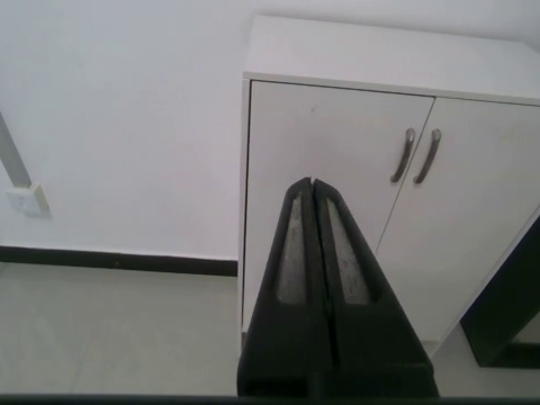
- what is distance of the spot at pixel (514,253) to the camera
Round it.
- 82 centimeters, roughly.
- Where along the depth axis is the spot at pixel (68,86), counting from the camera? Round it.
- Depth: 74 centimeters.
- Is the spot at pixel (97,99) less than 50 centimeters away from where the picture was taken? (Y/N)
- N
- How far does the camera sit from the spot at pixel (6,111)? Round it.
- The spot at pixel (6,111) sits about 78 centimeters away.
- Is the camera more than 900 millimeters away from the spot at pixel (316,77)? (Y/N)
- N
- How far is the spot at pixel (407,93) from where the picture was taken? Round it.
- It's roughly 46 centimeters from the lens.
